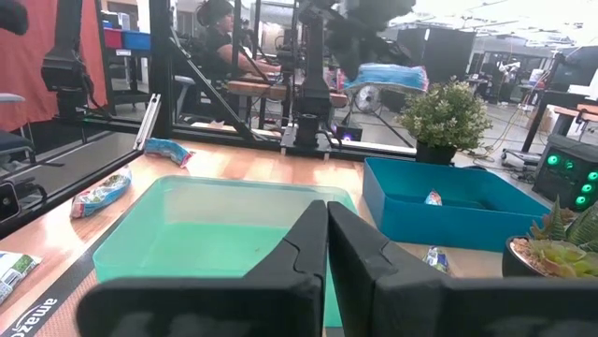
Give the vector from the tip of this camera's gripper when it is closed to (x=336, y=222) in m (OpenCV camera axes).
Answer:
(0.000, -0.003, -0.020)

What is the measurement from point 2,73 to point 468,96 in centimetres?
245.7

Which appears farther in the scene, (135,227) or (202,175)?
(202,175)

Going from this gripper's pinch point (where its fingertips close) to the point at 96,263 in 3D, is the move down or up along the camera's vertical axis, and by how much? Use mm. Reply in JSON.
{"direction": "down", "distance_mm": 58}

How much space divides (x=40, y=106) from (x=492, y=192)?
265.7 centimetres

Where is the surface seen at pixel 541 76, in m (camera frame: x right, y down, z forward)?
(2.708, -1.036, 3.359)

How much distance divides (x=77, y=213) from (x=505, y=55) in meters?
4.334

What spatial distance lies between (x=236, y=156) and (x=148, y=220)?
1.182 feet

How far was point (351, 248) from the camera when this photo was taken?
74 millimetres

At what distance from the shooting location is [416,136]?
2.195ft

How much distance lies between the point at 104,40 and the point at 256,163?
3189 mm

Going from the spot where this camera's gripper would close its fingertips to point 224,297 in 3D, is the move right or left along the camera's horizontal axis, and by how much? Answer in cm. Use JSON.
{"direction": "left", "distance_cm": 1.9}

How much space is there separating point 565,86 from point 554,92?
106 millimetres

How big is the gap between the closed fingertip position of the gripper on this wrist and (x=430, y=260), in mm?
319

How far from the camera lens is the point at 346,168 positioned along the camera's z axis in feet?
2.370

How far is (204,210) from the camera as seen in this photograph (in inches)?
16.90

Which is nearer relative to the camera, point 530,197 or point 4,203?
point 4,203

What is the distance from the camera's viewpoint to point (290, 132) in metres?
0.836

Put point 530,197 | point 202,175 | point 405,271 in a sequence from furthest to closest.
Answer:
point 202,175
point 530,197
point 405,271

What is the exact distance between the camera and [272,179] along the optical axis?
611mm

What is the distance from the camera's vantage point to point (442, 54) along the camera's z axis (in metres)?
3.472

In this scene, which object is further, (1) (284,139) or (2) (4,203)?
(1) (284,139)

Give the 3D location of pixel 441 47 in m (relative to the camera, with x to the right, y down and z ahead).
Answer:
(1.618, -1.388, 3.438)

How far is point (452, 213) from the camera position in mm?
425

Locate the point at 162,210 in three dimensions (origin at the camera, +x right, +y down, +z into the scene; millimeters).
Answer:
(-186, 56, 407)

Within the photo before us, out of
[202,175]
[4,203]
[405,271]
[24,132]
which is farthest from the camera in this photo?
[24,132]

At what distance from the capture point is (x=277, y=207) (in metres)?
0.438
